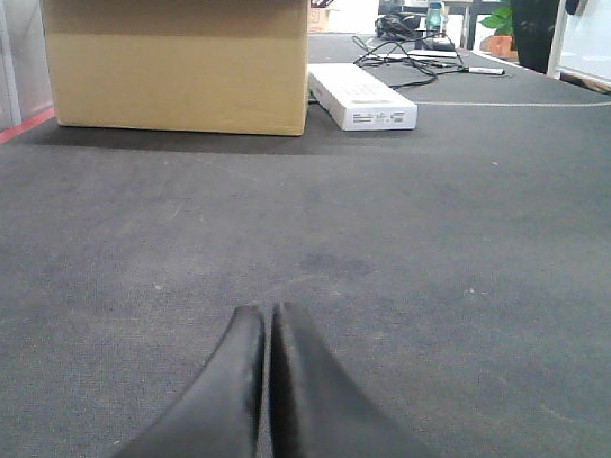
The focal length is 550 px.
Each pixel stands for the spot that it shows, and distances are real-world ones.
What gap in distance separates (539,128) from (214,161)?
633 mm

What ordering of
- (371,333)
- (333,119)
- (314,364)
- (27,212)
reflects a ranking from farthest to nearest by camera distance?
(333,119) > (27,212) > (371,333) > (314,364)

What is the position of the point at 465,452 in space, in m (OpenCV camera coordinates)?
(0.091, 0.129, 0.336)

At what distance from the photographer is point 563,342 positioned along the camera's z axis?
439 millimetres

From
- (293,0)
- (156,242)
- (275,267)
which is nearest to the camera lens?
(275,267)

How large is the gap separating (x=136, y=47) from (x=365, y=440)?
3.171ft

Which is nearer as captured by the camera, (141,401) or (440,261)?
(141,401)

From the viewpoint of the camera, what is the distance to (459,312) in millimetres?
473

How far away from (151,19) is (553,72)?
131.4 centimetres

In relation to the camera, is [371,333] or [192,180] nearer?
[371,333]

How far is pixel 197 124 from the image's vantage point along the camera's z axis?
3.210ft

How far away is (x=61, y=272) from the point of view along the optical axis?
50.7 cm

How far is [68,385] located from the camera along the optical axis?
370mm

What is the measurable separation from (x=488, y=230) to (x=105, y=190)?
47.1cm

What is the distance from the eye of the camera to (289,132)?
98.2 centimetres

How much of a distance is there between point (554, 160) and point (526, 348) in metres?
0.55

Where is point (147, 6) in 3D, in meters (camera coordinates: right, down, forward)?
(-0.261, -0.370, 0.900)

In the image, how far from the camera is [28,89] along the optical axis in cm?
113.9

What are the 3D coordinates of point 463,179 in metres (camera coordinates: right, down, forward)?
(0.220, -0.070, 0.795)

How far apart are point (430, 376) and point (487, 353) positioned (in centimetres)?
5.5

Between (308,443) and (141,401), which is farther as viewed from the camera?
(141,401)

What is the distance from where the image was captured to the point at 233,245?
0.57 meters

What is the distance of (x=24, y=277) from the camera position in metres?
0.50
